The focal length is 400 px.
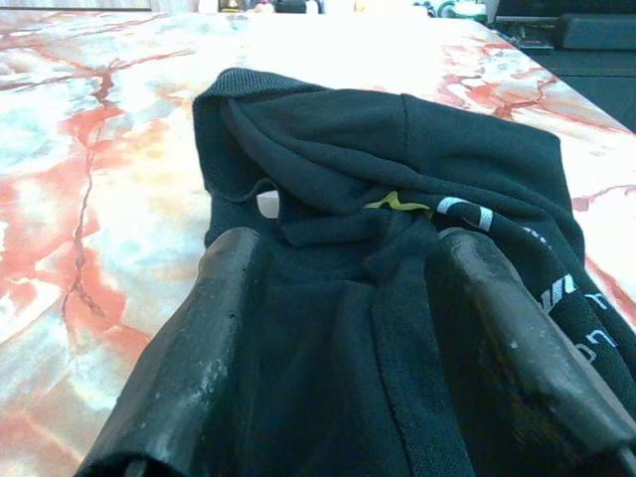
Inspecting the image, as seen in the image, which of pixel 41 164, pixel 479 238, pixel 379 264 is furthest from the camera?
pixel 41 164

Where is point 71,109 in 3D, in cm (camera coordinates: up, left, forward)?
(11.4, 21.6, 34.5)

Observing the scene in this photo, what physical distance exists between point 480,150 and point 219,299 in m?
0.150

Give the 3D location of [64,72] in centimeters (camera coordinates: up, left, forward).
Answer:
(17.9, 27.2, 42.2)

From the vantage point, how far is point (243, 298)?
7.1cm

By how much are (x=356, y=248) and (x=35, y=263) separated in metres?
0.163

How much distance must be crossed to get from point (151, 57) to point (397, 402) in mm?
491

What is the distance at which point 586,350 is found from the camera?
12.9cm

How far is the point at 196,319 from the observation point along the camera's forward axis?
0.063 m

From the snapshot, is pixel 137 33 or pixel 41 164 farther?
pixel 137 33

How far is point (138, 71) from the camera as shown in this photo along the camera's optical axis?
42.5 cm

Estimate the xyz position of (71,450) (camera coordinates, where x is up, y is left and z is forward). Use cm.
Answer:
(-7.1, 8.4, 13.4)

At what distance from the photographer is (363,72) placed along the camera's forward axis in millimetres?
436

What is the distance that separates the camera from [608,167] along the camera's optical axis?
291mm

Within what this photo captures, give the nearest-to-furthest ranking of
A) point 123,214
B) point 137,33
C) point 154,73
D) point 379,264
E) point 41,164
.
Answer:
point 379,264, point 123,214, point 41,164, point 154,73, point 137,33

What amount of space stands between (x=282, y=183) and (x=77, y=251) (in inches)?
4.72

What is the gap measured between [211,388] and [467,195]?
5.60 inches

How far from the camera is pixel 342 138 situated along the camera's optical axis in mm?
173

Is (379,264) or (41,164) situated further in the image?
(41,164)

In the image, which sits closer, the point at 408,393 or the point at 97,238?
the point at 408,393

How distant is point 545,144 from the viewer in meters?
0.189

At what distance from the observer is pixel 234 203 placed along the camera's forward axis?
0.195 metres

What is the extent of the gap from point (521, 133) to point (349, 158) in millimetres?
85
